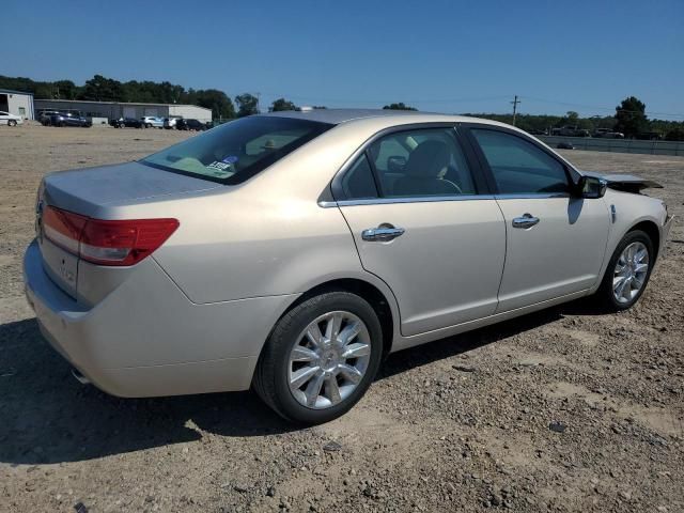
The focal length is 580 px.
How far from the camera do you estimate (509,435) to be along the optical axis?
3.09 metres

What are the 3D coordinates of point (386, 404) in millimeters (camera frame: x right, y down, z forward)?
(260, 867, 3389)

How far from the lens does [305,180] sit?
9.61 ft

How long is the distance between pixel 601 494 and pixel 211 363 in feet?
6.18

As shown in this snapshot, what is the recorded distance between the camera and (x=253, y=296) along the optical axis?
8.82 ft

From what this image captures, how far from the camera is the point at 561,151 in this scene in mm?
48625

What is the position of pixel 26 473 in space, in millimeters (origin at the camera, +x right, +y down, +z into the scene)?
(-1451, 999, 2656)

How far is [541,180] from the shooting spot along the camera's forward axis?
414cm

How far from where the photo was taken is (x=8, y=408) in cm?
317

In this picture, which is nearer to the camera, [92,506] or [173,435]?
[92,506]

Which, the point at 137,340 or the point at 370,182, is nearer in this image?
the point at 137,340

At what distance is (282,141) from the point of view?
3197 mm

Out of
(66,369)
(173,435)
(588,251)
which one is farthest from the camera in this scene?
(588,251)

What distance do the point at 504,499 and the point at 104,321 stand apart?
1.92 meters

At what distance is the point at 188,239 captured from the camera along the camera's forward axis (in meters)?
2.54

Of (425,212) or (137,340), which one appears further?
(425,212)

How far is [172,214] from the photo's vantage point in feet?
8.36

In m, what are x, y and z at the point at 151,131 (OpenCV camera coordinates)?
(-18.69, -12.20, 56.66)

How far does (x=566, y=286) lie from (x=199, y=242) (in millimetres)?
2902

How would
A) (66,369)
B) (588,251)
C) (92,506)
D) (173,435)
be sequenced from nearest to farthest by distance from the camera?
(92,506), (173,435), (66,369), (588,251)

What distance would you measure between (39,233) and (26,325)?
1.39 metres

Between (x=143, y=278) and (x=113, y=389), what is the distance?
0.56 m

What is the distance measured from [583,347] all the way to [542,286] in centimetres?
61
